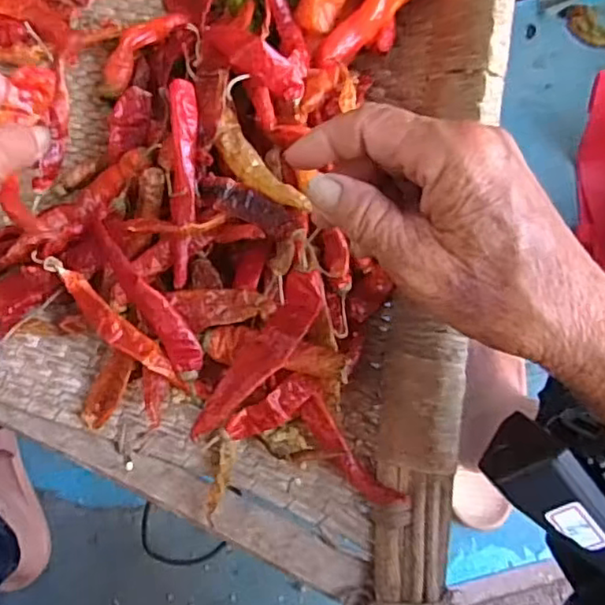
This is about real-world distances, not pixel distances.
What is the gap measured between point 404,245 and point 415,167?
28mm

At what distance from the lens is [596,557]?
0.27 m

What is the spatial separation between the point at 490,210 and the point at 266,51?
0.17 metres

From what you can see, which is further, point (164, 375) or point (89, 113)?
point (89, 113)

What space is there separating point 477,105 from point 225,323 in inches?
6.90

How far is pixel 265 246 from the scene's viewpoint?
0.33 meters

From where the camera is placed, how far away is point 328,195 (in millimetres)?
246

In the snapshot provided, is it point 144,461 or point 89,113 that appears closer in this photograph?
point 144,461

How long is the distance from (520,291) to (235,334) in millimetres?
154

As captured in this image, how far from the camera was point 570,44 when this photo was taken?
89.7 centimetres

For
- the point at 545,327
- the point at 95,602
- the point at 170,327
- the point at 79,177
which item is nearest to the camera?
the point at 545,327

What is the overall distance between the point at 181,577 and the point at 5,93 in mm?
552

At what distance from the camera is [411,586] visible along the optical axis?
316 millimetres

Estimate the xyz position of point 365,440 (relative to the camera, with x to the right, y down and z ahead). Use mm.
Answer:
(32, 71, 343)

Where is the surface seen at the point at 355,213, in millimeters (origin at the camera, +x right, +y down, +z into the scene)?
(20, -34, 239)

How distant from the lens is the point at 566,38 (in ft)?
2.96

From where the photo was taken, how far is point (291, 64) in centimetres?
32.5

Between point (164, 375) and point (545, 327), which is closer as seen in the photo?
point (545, 327)

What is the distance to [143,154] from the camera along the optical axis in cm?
34.0

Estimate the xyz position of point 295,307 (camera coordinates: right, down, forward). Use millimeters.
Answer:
(-4, 2, 324)

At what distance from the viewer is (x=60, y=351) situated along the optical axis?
0.34m

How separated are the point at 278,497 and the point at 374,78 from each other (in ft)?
0.82

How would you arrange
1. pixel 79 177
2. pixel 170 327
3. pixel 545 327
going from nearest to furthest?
pixel 545 327 → pixel 170 327 → pixel 79 177
